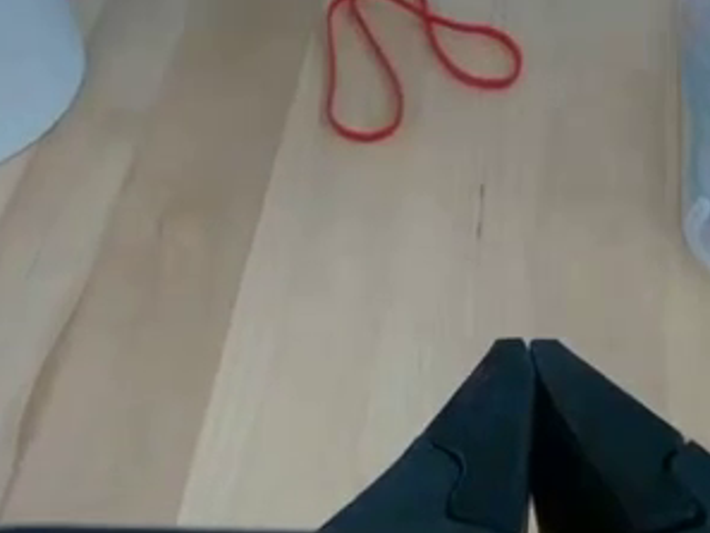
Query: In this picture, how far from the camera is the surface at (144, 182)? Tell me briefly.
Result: Roughly 275 mm from the viewpoint.
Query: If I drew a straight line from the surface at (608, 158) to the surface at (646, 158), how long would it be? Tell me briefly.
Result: The distance is about 15 mm.
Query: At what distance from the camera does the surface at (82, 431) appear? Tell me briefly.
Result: Around 239 mm.
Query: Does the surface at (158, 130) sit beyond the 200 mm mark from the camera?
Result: Yes.
